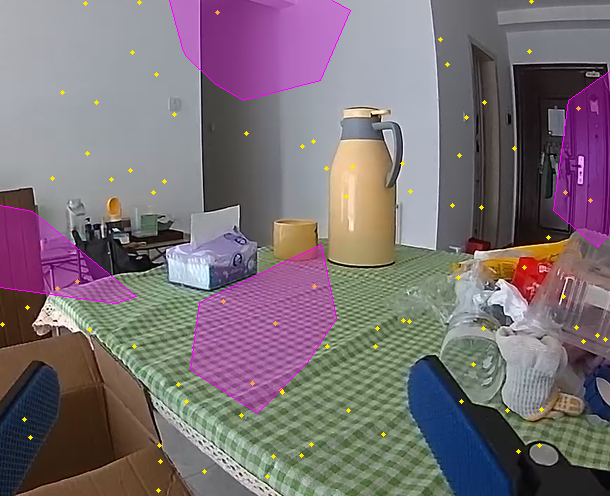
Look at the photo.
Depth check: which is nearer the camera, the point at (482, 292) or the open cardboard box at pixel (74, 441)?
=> The point at (482, 292)
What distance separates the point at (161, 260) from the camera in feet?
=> About 8.1 feet
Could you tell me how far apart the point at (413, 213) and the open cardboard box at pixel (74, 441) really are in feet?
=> About 10.1 feet
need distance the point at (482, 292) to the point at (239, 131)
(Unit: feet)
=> About 13.7 feet
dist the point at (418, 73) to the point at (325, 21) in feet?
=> About 3.4 feet
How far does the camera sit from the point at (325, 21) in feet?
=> About 11.4 feet
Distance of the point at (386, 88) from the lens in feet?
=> About 10.7 feet
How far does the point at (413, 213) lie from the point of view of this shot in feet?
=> About 10.8 feet
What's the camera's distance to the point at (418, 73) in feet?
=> About 10.0 feet
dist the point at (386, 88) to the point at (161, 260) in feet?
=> About 7.1 feet
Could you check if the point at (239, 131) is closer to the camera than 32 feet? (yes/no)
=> Yes
